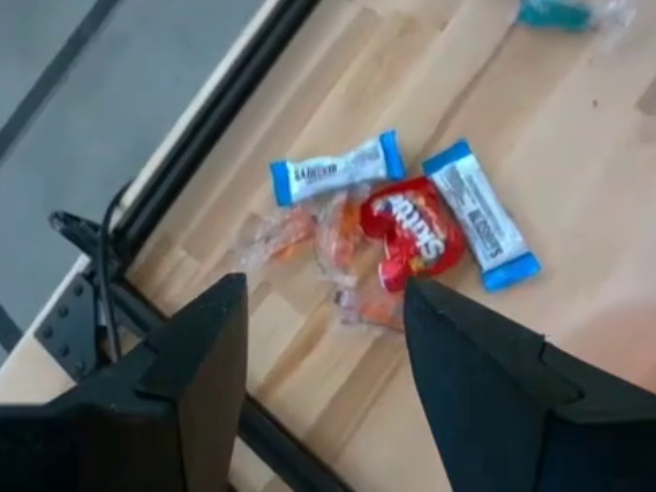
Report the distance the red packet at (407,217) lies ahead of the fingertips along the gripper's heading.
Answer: ~20.8 centimeters.
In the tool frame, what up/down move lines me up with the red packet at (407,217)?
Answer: 6.3 centimeters down.
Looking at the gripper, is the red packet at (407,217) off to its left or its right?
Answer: Right.
